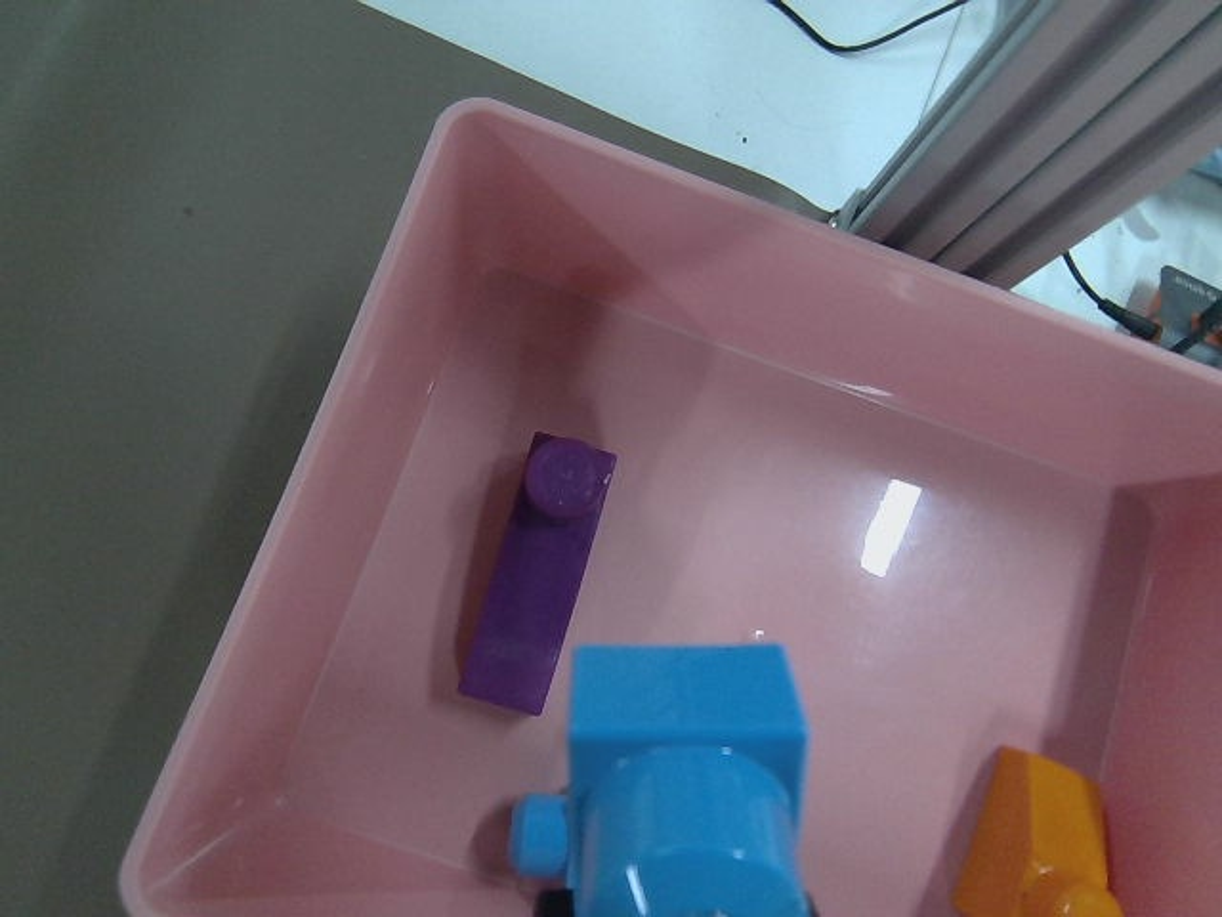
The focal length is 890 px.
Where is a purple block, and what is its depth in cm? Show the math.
Location: (566, 478)
Opposite edges: (498, 704), (578, 441)
Size in pixels = sqrt((578 - 498)^2 + (704 - 441)^2) = 275 px
True size ≈ 9.8 cm
Distance from the camera = focal length * true size / size in pixels = 890 * 9.8 / 275 = 31.7 cm
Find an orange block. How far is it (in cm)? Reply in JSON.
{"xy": [1037, 858], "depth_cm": 30.5}
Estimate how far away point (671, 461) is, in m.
0.36
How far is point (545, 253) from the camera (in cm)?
34.1
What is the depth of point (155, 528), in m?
0.33
